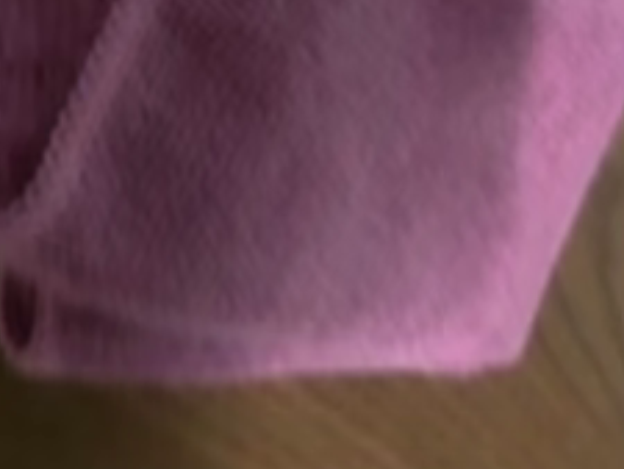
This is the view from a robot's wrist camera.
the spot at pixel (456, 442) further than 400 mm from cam No
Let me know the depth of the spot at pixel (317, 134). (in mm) Roughly 141 mm.
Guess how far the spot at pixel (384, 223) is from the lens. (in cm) Looks like 15.5 cm.
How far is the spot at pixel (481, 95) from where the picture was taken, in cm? About 16.6 cm from the camera.
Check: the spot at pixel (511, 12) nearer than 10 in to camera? Yes
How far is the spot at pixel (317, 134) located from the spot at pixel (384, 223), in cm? ~2.2 cm
